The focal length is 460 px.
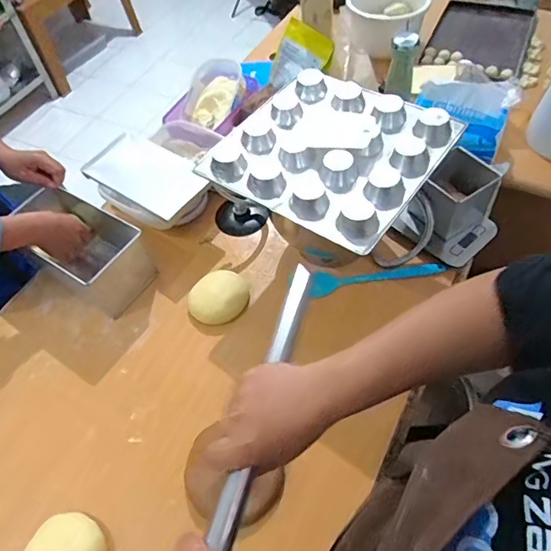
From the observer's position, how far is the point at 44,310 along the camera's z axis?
816mm

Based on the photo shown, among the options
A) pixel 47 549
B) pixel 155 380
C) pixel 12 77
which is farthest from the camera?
pixel 12 77

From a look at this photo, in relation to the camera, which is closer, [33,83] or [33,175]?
[33,175]

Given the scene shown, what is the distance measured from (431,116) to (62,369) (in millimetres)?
703

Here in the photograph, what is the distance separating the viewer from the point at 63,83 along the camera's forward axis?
2.271 metres

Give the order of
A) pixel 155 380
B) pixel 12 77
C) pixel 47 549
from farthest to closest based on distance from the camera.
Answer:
pixel 12 77
pixel 155 380
pixel 47 549

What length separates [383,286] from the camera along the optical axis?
2.572 ft

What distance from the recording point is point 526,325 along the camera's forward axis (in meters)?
0.386

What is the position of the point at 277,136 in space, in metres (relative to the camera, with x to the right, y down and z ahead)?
(0.003, -0.218, 0.717)

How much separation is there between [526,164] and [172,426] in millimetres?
816

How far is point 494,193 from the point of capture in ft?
2.692

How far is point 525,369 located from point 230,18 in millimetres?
2703

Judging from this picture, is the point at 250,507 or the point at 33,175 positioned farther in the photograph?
the point at 33,175

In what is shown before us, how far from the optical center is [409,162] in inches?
24.93

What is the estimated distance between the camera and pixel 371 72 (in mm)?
1002

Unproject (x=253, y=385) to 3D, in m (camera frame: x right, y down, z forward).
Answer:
(-0.019, 0.095, 0.397)

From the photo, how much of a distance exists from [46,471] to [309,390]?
18.83 inches

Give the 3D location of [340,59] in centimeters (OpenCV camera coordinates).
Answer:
(13.3, -44.2, 93.2)

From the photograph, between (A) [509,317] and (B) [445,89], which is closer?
(A) [509,317]

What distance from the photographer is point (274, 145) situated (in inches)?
27.91

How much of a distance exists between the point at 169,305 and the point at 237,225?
0.212 m

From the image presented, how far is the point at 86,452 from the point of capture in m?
0.668

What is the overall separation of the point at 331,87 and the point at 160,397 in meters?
0.570
